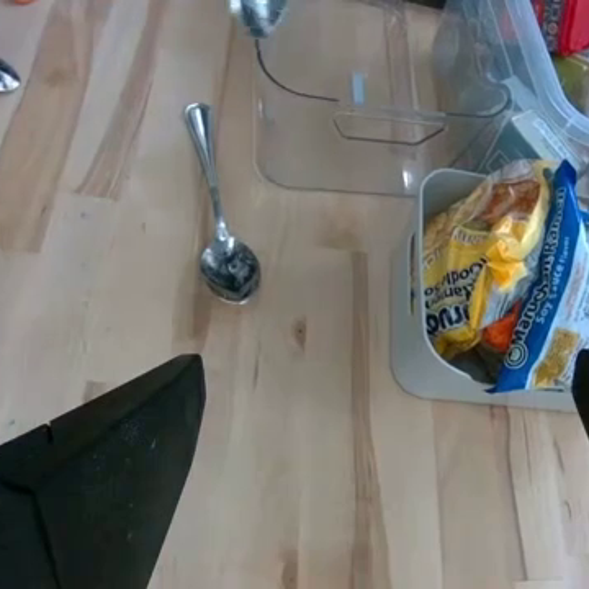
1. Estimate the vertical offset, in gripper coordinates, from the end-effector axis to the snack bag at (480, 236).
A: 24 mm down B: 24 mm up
A
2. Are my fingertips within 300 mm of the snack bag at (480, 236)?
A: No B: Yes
B
